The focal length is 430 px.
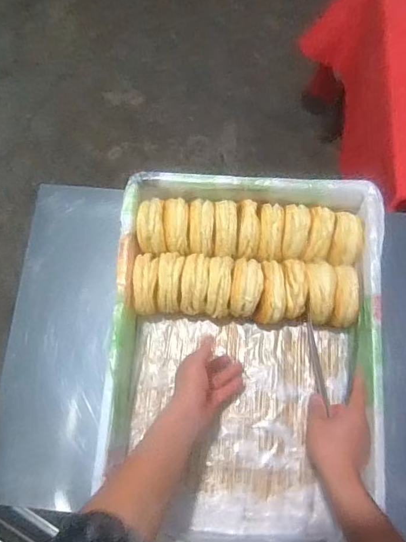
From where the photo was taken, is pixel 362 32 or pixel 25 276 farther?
pixel 362 32

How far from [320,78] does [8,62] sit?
54.03 inches

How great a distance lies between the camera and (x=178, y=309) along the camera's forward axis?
72.0 cm

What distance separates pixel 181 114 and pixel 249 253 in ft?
4.50

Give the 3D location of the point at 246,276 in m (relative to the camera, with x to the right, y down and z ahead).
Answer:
(0.071, 0.011, 0.693)

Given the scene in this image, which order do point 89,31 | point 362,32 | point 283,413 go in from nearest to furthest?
1. point 283,413
2. point 362,32
3. point 89,31

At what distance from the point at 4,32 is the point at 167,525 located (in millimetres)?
2228

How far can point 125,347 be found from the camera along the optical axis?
2.241 ft

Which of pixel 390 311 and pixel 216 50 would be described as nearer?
pixel 390 311

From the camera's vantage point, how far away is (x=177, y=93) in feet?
6.45

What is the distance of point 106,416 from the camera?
2.015ft

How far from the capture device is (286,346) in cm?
74.9

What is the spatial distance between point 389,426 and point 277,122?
1472 millimetres

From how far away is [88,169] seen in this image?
1878 mm

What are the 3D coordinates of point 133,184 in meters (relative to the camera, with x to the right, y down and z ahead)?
(-0.113, -0.139, 0.719)

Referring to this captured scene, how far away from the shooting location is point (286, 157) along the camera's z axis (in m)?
1.88

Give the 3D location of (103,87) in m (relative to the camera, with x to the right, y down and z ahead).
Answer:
(-0.441, -0.800, 1.983)

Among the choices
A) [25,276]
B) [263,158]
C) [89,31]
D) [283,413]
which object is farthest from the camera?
[89,31]

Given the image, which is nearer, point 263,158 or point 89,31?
point 263,158

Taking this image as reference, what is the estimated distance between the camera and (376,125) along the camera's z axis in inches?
44.36

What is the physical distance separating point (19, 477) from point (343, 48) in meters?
1.40

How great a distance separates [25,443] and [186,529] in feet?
1.05

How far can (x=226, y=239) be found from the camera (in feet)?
2.37
